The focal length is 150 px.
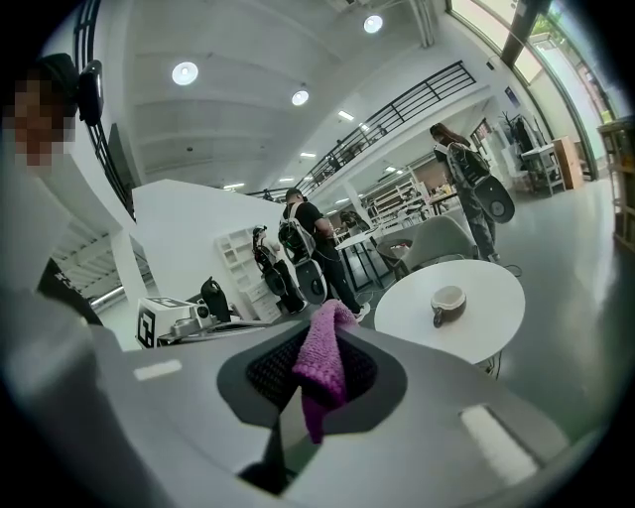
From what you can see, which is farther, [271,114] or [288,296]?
[271,114]

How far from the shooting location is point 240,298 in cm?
270.3

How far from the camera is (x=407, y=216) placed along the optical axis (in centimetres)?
441.6

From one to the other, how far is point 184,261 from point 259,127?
4.539 metres

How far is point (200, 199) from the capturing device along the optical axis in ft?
9.056

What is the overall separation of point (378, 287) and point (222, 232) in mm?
3188

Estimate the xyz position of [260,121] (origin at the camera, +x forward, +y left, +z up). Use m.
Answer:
(3.723, 1.791, 3.997)

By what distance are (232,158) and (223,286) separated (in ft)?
15.339

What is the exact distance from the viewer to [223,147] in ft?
13.273

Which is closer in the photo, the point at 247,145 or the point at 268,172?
the point at 247,145

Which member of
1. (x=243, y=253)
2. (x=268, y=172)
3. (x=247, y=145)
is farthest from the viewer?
(x=268, y=172)

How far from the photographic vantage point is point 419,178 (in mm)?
4121

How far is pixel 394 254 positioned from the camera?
119.6 centimetres

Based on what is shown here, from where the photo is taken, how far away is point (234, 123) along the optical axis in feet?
11.295

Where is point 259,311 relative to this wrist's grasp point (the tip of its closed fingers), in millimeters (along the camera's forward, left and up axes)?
(2504, 1086, -1130)

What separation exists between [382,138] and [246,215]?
4300mm

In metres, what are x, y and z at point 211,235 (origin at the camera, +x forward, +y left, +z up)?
(2.716, 2.171, 0.263)

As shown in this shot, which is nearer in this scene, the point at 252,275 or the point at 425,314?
the point at 425,314

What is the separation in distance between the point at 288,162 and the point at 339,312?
652.6 centimetres

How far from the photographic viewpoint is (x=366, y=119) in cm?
394.2

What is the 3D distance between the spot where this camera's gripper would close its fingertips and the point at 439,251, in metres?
1.160

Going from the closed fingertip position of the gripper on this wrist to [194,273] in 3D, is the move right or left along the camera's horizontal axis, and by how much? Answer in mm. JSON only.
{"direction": "left", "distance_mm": 2238}

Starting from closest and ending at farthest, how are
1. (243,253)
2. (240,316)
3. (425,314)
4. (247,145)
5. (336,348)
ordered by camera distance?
1. (336,348)
2. (425,314)
3. (240,316)
4. (243,253)
5. (247,145)

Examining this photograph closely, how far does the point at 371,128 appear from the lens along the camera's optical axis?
12.762 feet

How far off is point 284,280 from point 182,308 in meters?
2.411

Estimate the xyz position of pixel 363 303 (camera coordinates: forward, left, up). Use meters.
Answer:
(1.964, -0.641, -0.759)

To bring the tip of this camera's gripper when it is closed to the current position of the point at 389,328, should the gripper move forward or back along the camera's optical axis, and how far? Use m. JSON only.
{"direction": "forward", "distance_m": 0.302}
